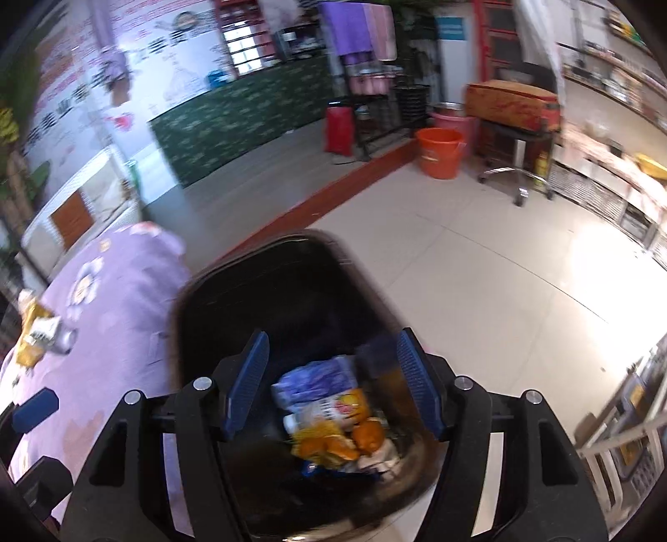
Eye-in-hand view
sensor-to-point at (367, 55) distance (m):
1.025
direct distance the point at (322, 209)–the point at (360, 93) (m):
0.717
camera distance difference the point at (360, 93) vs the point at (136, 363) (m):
1.016
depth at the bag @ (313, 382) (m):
0.416
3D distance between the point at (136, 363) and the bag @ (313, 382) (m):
0.303
